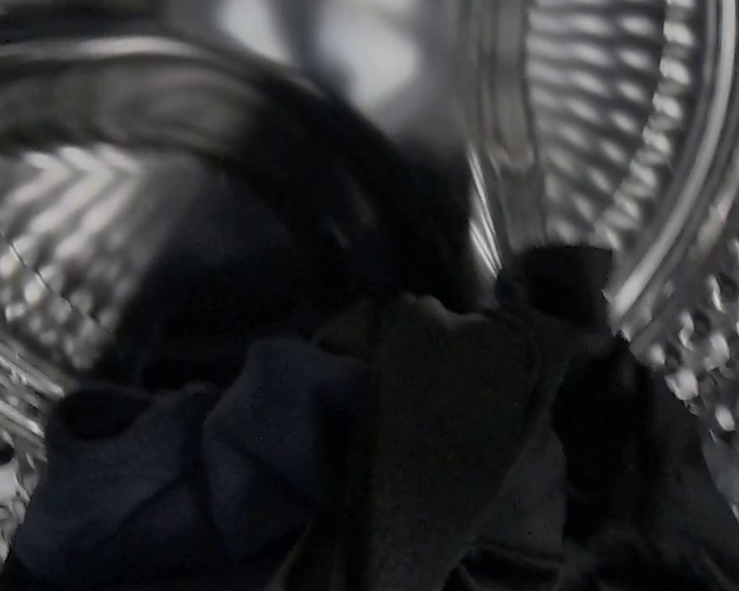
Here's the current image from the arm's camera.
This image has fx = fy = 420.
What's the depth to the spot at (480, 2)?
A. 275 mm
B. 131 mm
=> B
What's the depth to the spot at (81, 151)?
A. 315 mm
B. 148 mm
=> B
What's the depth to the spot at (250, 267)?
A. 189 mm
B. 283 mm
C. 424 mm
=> A
